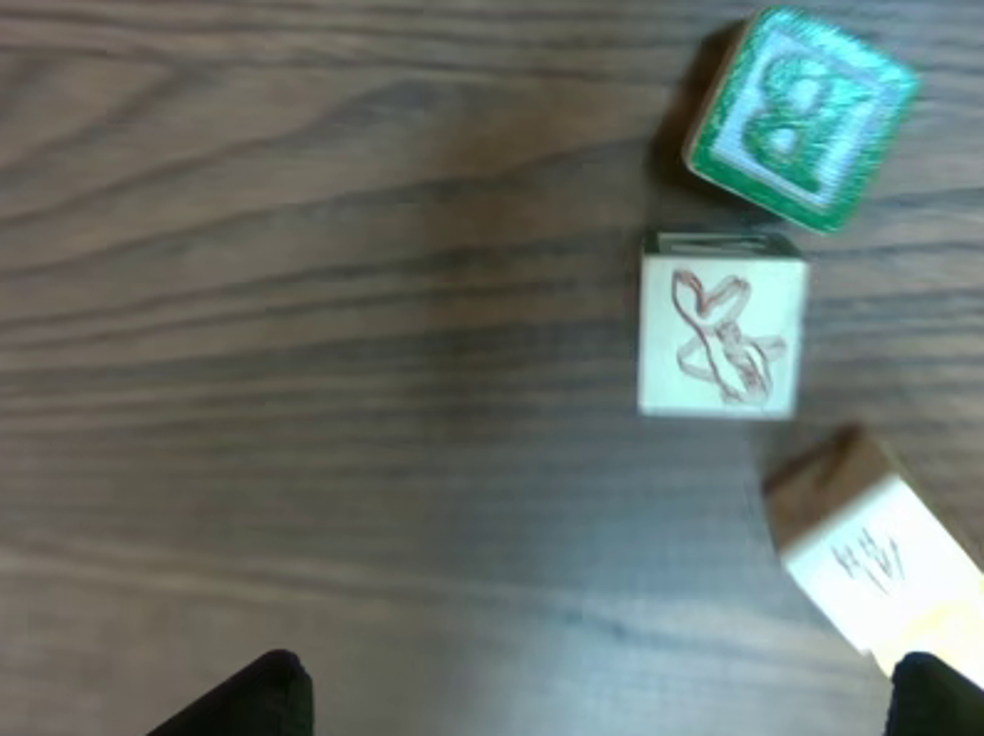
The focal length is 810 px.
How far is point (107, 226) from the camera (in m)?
0.184
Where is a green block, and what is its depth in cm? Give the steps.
Position in the image: (811, 100)
Edges: (721, 78), (881, 157)
Apparent size = √((881 - 721)² + (157 - 78)²) = 178 px
Physical size ≈ 3.0 cm
Distance = focal length · physical size / apparent size = 810 · 3.0 / 178 = 13.7 cm
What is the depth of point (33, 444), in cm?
20.6
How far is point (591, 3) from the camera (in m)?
0.159
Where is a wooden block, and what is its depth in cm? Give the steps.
Position in the image: (722, 278)
Edges: (640, 323), (801, 328)
Apparent size = √((801 - 640)² + (328 - 323)²) = 161 px
Physical size ≈ 3.0 cm
Distance = focal length · physical size / apparent size = 810 · 3.0 / 161 = 15.1 cm
